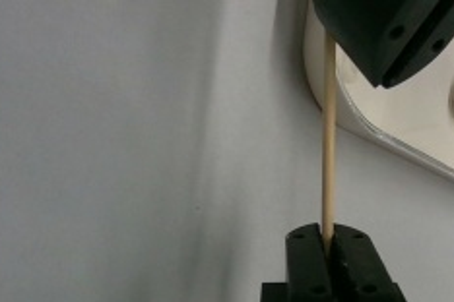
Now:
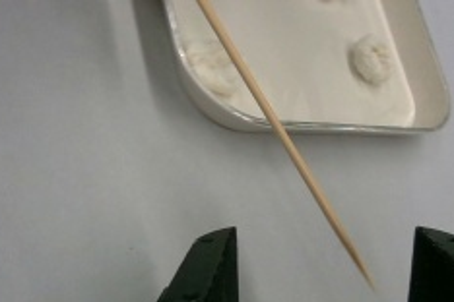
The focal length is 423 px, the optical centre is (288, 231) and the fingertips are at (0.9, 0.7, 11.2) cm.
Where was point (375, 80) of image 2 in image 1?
out of view
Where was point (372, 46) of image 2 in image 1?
out of view
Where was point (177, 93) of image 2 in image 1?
[293, 57]
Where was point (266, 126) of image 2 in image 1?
[371, 134]
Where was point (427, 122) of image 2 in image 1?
out of view
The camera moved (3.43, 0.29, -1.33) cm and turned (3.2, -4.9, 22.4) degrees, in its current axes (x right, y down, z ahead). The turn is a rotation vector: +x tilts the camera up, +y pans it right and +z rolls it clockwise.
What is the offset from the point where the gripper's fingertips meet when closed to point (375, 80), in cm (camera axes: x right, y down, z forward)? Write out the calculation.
Same point in image 1: out of view, so can't triangulate
Estimated depth ≈ 20.8 cm
Right of the camera = (x − centre x) × depth ÷ focal length = (375 − 288) × 20.8 ÷ 423 = 4.3 cm
Down from the camera = (y − centre y) × depth ÷ focal length = (80 − 231) × 20.8 ÷ 423 = -7.4 cm
From the fingertips = (right, down, depth) − fingertips = (4.3, -7.4, 20.8) − (0.9, 0.7, 11.2) = (3.4, -8.1, 9.6) cm
Between the fingers? no
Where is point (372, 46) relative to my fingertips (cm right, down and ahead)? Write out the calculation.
Same point in image 1: out of view, so can't triangulate
Estimated depth ≈ 20.6 cm
Right of the camera = (x − centre x) × depth ÷ focal length = (372 − 288) × 20.6 ÷ 423 = 4.1 cm
Down from the camera = (y − centre y) × depth ÷ focal length = (46 − 231) × 20.6 ÷ 423 = -9.0 cm
From the fingertips = (right, down, depth) − fingertips = (4.1, -9.0, 20.6) − (0.9, 0.7, 11.2) = (3.2, -9.7, 9.4) cm
Between the fingers? no
